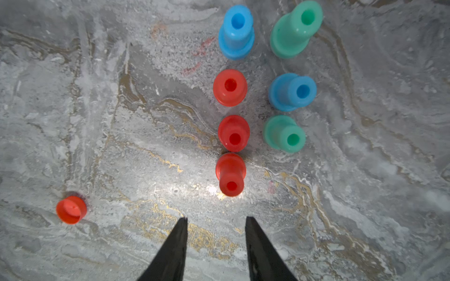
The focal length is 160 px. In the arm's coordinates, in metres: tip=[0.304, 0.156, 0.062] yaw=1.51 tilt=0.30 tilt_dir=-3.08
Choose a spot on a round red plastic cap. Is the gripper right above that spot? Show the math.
Round red plastic cap: at (71, 207)
Where the gripper would land: (221, 184)
Offset right in the picture ~ -0.155 m
Offset up in the picture ~ -0.030 m
Picture right, in the arm's axes = (cos(yaw), sin(yaw)) = (cos(1.51), sin(1.51)) = (0.061, 0.998)
Picture up, in the arm's axes = (-sin(yaw), cos(yaw)) = (-0.998, 0.061)
Move = offset right * picture right + offset up * picture up = -0.155 * (0.061, 0.998) + (-0.030) * (-0.998, 0.061) = (0.020, -0.157) m
New position = tip + move = (0.304, 0.156) + (0.020, -0.157) = (0.324, -0.001) m
Length of the move = sqrt(0.020**2 + (-0.157)**2) = 0.158 m
Lined up (within 0.02 m)? 0.158 >= 0.02, so no
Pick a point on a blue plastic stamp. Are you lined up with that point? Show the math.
Blue plastic stamp: at (293, 90)
Where the gripper would land: (221, 184)
Offset right in the picture ~ 0.043 m
Offset up in the picture ~ 0.076 m
Picture right, in the arm's axes = (cos(yaw), sin(yaw)) = (cos(1.51), sin(1.51)) = (0.061, 0.998)
Picture up, in the arm's axes = (-sin(yaw), cos(yaw)) = (-0.998, 0.061)
Move = offset right * picture right + offset up * picture up = 0.043 * (0.061, 0.998) + 0.076 * (-0.998, 0.061) = (-0.073, 0.048) m
New position = tip + move = (0.304, 0.156) + (-0.073, 0.048) = (0.231, 0.204) m
Length of the move = sqrt((-0.073)**2 + 0.048**2) = 0.087 m
Lined up (within 0.02 m)? 0.087 >= 0.02, so no
